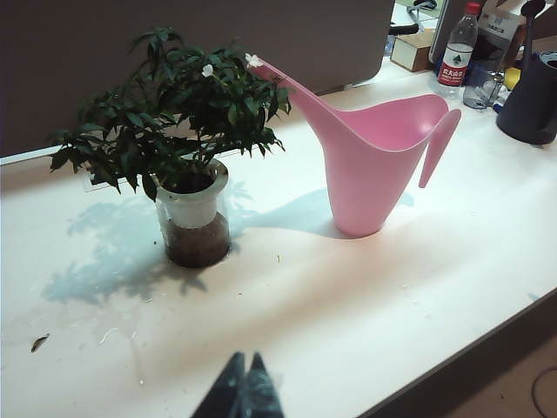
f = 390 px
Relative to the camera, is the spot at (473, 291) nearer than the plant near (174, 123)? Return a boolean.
False
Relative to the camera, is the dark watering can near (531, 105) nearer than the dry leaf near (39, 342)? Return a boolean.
False
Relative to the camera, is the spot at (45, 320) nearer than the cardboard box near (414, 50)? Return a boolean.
True
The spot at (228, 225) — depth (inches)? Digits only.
25.1
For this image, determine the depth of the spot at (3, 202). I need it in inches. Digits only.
27.3
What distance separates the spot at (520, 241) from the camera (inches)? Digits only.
26.8
